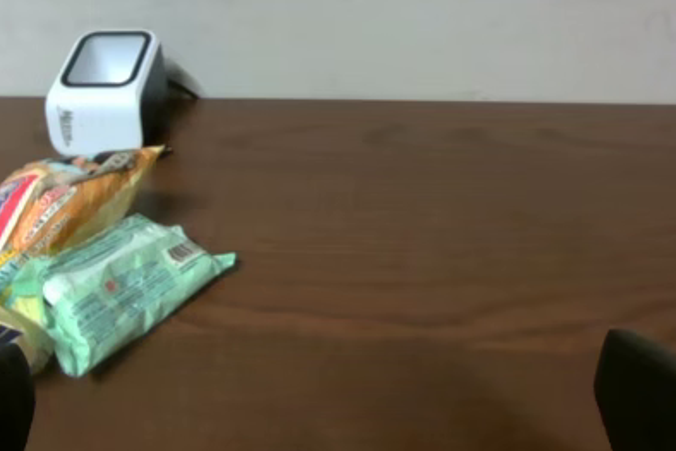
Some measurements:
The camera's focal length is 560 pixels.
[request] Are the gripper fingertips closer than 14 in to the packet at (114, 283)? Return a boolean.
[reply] true
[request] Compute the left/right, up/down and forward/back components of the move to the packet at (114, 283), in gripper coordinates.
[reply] 4.2 in left, 4.3 in down, 7.4 in forward
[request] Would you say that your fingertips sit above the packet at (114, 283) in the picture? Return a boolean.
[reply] false
